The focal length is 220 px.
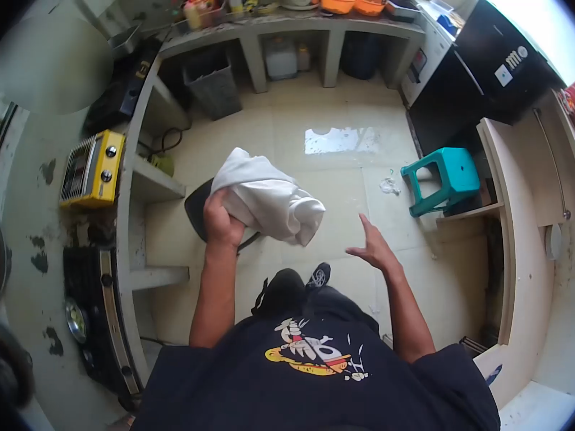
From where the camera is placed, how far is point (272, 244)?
154.0 cm

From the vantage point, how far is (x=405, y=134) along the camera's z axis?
4.843ft

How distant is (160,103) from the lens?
1.296 m

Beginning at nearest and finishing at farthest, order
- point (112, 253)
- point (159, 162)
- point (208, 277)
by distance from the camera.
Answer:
point (208, 277)
point (112, 253)
point (159, 162)

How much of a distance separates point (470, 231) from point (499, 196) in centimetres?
69.6

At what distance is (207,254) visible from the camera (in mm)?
362

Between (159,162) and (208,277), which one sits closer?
(208,277)

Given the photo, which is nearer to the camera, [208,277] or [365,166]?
[208,277]

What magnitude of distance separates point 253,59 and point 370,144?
1.057 m

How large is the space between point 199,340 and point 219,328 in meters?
0.046

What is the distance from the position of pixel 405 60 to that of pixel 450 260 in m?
1.583

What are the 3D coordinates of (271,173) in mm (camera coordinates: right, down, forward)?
(-31, -78, 412)

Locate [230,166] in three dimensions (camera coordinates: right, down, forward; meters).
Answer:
(-0.101, -0.087, 0.376)

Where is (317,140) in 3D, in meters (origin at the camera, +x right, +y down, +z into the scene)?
(0.211, -0.544, 1.519)

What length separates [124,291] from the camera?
761 mm

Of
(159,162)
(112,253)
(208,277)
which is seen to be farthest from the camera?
(159,162)

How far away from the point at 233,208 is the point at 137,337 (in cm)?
94.3

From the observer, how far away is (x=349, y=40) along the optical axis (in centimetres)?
125.8

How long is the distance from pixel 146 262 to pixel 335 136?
174.3 cm

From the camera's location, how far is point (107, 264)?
675 mm

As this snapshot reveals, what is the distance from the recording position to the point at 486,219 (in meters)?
1.182

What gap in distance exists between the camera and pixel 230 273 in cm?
37.7
